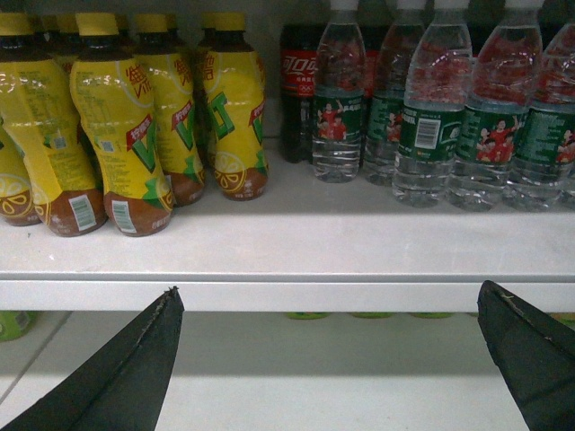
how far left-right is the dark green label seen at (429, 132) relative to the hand 13.9 cm right or so.
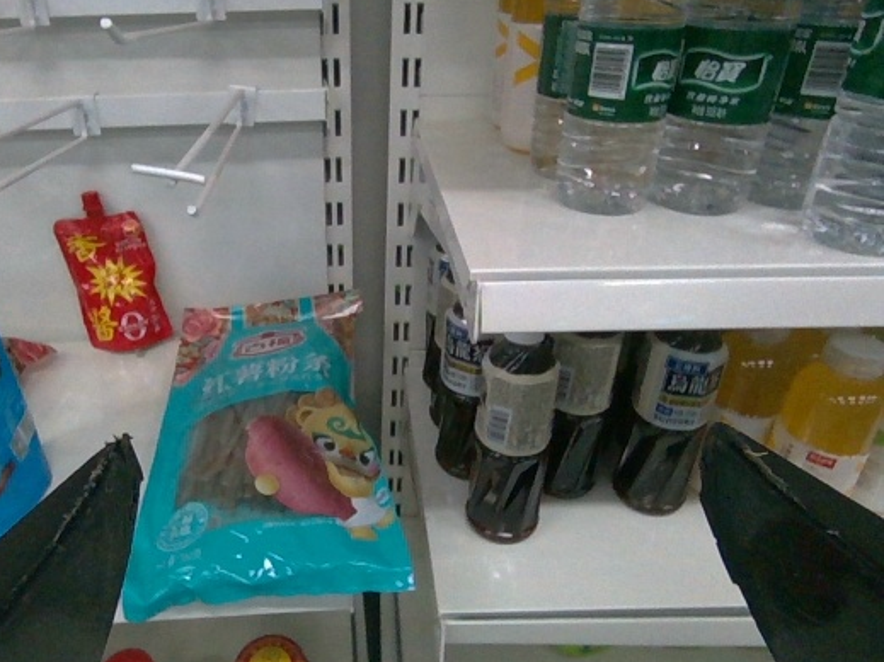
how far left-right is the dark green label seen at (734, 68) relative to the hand 22.3 cm right or so.
